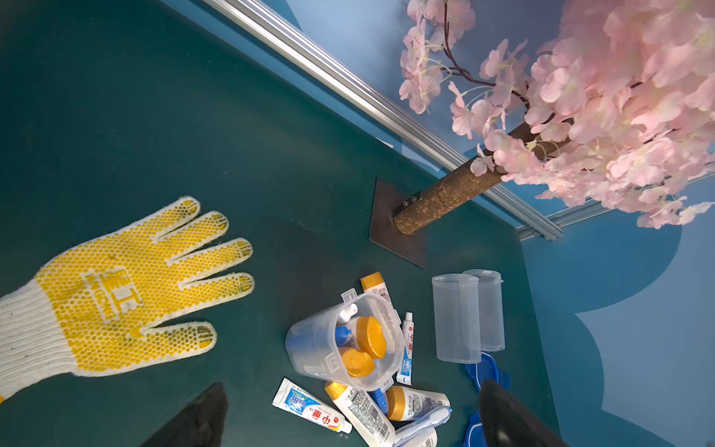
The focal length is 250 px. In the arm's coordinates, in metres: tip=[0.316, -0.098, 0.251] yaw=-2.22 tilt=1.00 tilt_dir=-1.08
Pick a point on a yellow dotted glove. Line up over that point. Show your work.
Yellow dotted glove: at (80, 320)
Going straight down, the gripper lands at: (233, 367)
Offset right in the picture ≈ -0.135 m
Offset up in the picture ≈ 0.038 m
Picture right, in the arm's axes = (cos(yaw), sin(yaw)) = (cos(-2.22), sin(-2.22)) = (-0.605, -0.797)
Picture up, in the arm's axes = (-sin(yaw), cos(yaw)) = (0.797, -0.605)
Move = offset right · picture right + offset up · picture up = -0.135 · (-0.605, -0.797) + 0.038 · (0.797, -0.605) = (0.112, 0.085) m
Goal = tip + move = (0.316, -0.098) + (0.112, 0.085) = (0.428, -0.013) m
Distance to move = √(0.112² + 0.085²) = 0.141 m
Lined up before the move (within 0.02 m)? 0.141 ≥ 0.02, so no
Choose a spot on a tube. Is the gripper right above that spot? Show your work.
Tube: at (294, 399)
Going straight down, the gripper lands at: (233, 367)
Offset right in the picture ≈ 0.073 m
Offset up in the picture ≈ -0.034 m
Picture right, in the arm's axes = (cos(yaw), sin(yaw)) = (cos(-2.22), sin(-2.22)) = (-0.605, -0.797)
Picture up, in the arm's axes = (-sin(yaw), cos(yaw)) = (0.797, -0.605)
Move = offset right · picture right + offset up · picture up = 0.073 · (-0.605, -0.797) + (-0.034) · (0.797, -0.605) = (-0.071, -0.038) m
Goal = tip + move = (0.316, -0.098) + (-0.071, -0.038) = (0.245, -0.136) m
Distance to move = √((-0.071)² + (-0.038)²) = 0.081 m
Lined up (within 0.02 m)? 0.081 ≥ 0.02, so no
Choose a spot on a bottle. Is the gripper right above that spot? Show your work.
Bottle: at (351, 399)
Going straight down, the gripper lands at: (233, 367)
Offset right in the picture ≈ 0.141 m
Offset up in the picture ≈ -0.037 m
Picture right, in the arm's axes = (cos(yaw), sin(yaw)) = (cos(-2.22), sin(-2.22)) = (-0.605, -0.797)
Picture up, in the arm's axes = (-sin(yaw), cos(yaw)) = (0.797, -0.605)
Move = offset right · picture right + offset up · picture up = 0.141 · (-0.605, -0.797) + (-0.037) · (0.797, -0.605) = (-0.115, -0.090) m
Goal = tip + move = (0.316, -0.098) + (-0.115, -0.090) = (0.201, -0.188) m
Distance to move = √((-0.115)² + (-0.090)²) = 0.146 m
Lined up (within 0.02 m)? 0.146 ≥ 0.02, so no
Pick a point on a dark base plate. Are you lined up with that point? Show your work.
Dark base plate: at (406, 246)
Going straight down, the gripper lands at: (233, 367)
Offset right in the picture ≈ 0.275 m
Offset up in the picture ≈ 0.194 m
Picture right, in the arm's axes = (cos(yaw), sin(yaw)) = (cos(-2.22), sin(-2.22)) = (-0.605, -0.797)
Picture up, in the arm's axes = (-sin(yaw), cos(yaw)) = (0.797, -0.605)
Move = offset right · picture right + offset up · picture up = 0.275 · (-0.605, -0.797) + 0.194 · (0.797, -0.605) = (-0.012, -0.337) m
Goal = tip + move = (0.316, -0.098) + (-0.012, -0.337) = (0.304, -0.435) m
Distance to move = √((-0.012)² + (-0.337)²) = 0.337 m
Lined up (within 0.02 m)? 0.337 ≥ 0.02, so no
